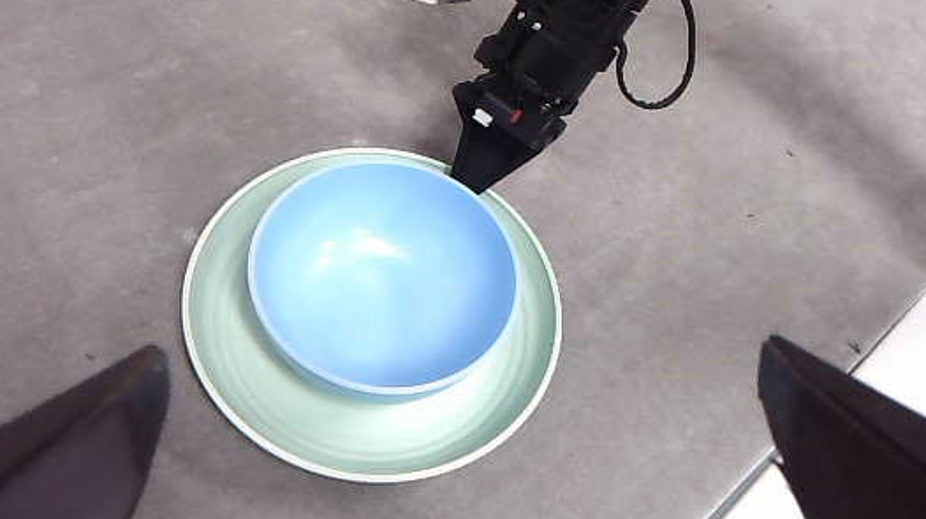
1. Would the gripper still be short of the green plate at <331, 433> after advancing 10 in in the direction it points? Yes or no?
no
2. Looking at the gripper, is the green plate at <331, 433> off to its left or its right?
Relative to the gripper, the green plate at <331, 433> is on the left.
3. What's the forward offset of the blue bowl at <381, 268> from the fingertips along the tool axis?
Along the gripper's pointing direction, the blue bowl at <381, 268> lies ahead of the fingertips by 12 in.
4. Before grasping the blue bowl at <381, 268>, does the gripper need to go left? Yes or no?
yes
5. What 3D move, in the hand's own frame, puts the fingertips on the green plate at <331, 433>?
The hand-frame displacement from the fingertips to the green plate at <331, 433> is 3 in left, 7 in down and 9 in forward.
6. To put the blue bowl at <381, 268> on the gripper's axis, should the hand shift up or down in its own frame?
To aim directly at the blue bowl at <381, 268>, the end effector must shift, in its own frame, down.
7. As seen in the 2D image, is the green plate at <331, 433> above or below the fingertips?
The green plate at <331, 433> appears below the fingertips in the 2D image.
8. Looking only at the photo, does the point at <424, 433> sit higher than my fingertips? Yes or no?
No.
